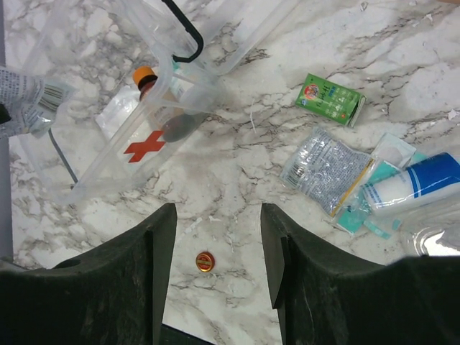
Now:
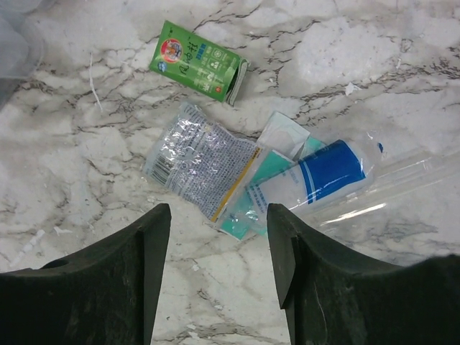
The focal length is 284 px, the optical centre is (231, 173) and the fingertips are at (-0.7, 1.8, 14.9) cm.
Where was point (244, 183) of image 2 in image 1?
[359, 185]
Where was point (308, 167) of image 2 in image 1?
[415, 171]
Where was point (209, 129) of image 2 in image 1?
[334, 144]
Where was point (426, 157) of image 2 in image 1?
out of view
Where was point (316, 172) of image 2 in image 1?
[422, 175]
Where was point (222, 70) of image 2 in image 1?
[346, 102]
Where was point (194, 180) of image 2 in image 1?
[319, 182]
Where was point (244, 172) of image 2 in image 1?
[360, 177]
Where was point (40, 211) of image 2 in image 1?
[202, 203]
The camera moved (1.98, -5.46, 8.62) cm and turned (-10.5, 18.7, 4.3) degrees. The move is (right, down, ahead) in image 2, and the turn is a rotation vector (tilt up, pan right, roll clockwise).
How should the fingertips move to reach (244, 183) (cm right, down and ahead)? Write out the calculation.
In image 1: (359, 185)
Lens distortion: small
Without the rotation = (359, 185) rotated by (10.5, -18.7, -4.3) degrees = (258, 128)
Disparity in y = 128 - 183 = -55 px
Pixels from centre = 128 - 173 = -45 px
Depth = (focal length × move down - pixels from centre × move ahead) / disparity = (284 × (-5.46) - (-45) × 8.62) / (-55) = (-1550.64 - (-387.9)) / (-55) = -1162.74 / (-55) = 21.1 cm
Right of the camera = (x - centre x) × depth / focal length = (244 - 231) × 21.1 / 284 = 1.0 cm
Down from the camera = (y - centre y) × depth / focal length = (183 - 173) × 21.1 / 284 = 0.7 cm
Offset = (right, down, depth) - fingertips = (1.0, 0.7, 21.1) - (-0.7, 1.8, 14.9) = (1.7, -1.1, 6.2) cm
Between the fingers? no
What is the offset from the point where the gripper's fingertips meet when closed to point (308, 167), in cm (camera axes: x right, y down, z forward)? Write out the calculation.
In image 1: (415, 171)
Lens distortion: small
Without the rotation = (415, 171) rotated by (10.5, -18.7, -4.3) degrees = (303, 113)
Disparity in y = 113 - 167 = -54 px
Pixels from centre = 113 - 173 = -60 px
Depth = (focal length × move down - pixels from centre × move ahead) / disparity = (284 × (-5.46) - (-60) × 8.62) / (-54) = (-1550.64 - (-517.2)) / (-54) = -1033.44 / (-54) = 19.1 cm
Right of the camera = (x - centre x) × depth / focal length = (308 - 231) × 19.1 / 284 = 5.2 cm
Down from the camera = (y - centre y) × depth / focal length = (167 - 173) × 19.1 / 284 = -0.4 cm
Offset = (right, down, depth) - fingertips = (5.2, -0.4, 19.1) - (-0.7, 1.8, 14.9) = (5.9, -2.2, 4.2) cm
Between the fingers? no
